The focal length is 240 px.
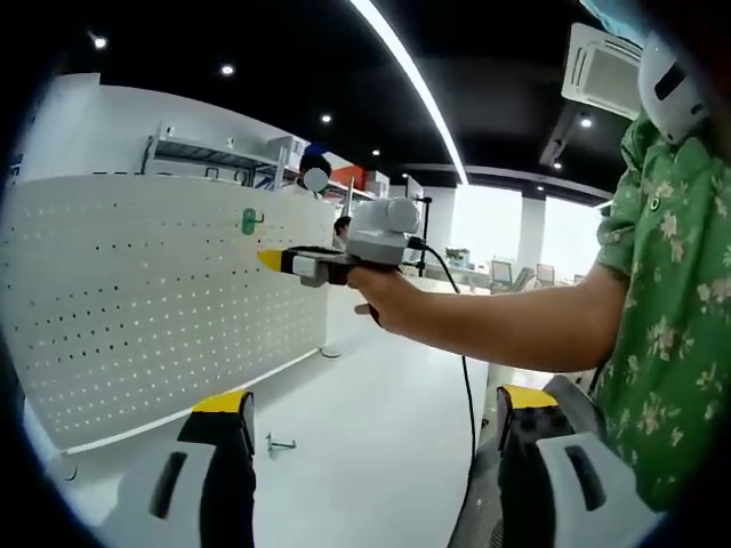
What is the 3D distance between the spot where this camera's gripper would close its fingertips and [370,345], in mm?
571

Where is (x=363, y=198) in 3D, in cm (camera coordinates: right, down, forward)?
(-14.6, -154.3, 439.2)

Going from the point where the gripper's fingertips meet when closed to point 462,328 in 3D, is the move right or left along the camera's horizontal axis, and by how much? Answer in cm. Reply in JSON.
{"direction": "right", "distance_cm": 9.3}

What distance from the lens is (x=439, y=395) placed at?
0.454 m

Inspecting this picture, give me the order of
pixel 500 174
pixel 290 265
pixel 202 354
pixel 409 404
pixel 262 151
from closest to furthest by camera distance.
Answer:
pixel 290 265 → pixel 202 354 → pixel 409 404 → pixel 262 151 → pixel 500 174

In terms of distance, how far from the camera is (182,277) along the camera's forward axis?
26.8 centimetres

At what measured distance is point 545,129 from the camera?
226.8 cm

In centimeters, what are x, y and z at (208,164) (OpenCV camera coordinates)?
(-187.4, -131.8, 207.7)

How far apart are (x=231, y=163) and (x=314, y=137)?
1.762 meters

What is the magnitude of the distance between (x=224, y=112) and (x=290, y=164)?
1203 millimetres

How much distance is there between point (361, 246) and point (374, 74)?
2.856 metres

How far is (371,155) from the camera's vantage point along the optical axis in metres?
4.665

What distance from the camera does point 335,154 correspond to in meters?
4.115

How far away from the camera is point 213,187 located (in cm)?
28.4

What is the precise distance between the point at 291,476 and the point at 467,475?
0.246 metres

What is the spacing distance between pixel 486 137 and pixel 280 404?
14.049ft

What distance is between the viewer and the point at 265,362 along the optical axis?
1.458ft

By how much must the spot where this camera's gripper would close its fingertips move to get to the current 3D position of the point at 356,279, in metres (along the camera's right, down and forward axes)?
(-0.013, -0.051, 0.139)

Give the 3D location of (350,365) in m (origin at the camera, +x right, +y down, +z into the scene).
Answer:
(-0.052, 0.207, 0.554)

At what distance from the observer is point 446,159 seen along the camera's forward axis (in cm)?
444.8

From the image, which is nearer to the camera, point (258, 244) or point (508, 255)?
point (258, 244)

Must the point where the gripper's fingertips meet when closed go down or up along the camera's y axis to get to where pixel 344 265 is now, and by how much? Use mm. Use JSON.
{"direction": "up", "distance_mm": 66}

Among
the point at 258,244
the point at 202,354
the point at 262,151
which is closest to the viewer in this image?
the point at 202,354

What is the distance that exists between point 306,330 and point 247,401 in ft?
1.569

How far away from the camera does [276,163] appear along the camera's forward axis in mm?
2383

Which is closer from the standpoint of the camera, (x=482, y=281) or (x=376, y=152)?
(x=482, y=281)

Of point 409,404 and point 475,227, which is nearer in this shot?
point 409,404
